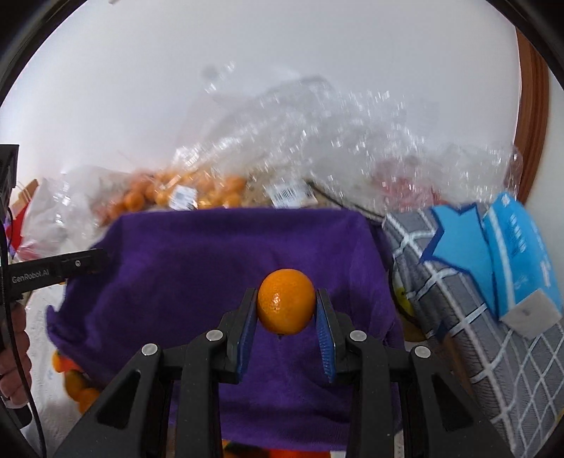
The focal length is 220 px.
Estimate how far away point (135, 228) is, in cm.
24.7
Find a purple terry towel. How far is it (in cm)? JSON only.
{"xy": [179, 269], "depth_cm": 21.7}
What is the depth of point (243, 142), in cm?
30.3
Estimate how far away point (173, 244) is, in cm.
24.5
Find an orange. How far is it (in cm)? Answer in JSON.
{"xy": [286, 293], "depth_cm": 10.4}
